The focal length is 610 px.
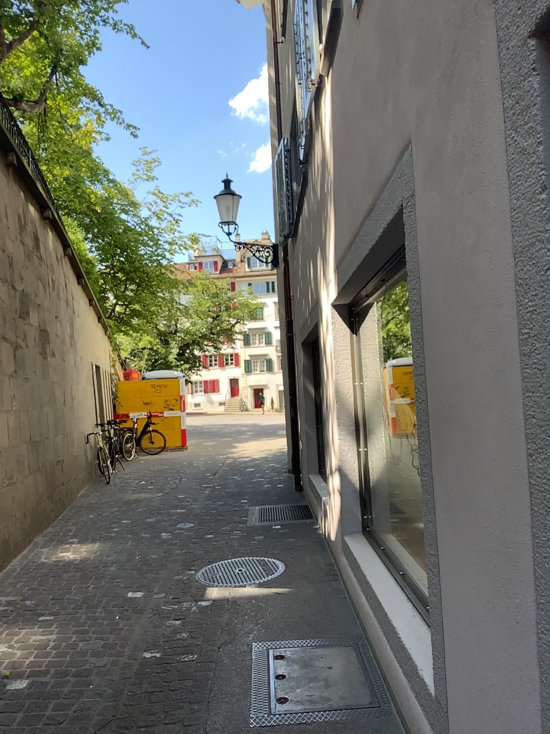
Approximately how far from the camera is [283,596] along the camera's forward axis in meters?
4.27

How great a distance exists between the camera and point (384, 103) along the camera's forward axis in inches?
89.6

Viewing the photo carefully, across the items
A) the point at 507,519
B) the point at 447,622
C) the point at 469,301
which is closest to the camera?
the point at 507,519

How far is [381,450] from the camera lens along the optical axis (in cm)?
434

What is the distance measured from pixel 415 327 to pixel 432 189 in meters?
0.52

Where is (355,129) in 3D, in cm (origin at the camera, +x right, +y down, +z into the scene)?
(39, -117, 305)

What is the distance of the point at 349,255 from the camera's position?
335 cm

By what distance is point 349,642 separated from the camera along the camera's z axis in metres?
3.42

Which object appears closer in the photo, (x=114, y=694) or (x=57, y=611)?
(x=114, y=694)

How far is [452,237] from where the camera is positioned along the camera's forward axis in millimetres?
1614

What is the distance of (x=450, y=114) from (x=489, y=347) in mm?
627

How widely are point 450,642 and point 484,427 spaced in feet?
2.47

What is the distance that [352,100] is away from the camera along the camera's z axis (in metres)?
3.06

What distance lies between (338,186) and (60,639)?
10.9 feet

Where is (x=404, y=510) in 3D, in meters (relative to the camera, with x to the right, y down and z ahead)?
(0.75, 0.85, 3.59)

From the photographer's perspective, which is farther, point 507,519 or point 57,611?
point 57,611

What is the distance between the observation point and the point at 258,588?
4488mm

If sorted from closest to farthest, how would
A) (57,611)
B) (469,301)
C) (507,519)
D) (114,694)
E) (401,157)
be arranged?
1. (507,519)
2. (469,301)
3. (401,157)
4. (114,694)
5. (57,611)

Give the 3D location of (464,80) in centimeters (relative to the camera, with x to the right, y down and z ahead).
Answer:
(45, -67, 146)

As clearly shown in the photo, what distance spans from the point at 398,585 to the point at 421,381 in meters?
1.34

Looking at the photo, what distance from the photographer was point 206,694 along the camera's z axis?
2.99 m

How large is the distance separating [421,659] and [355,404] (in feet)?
9.61
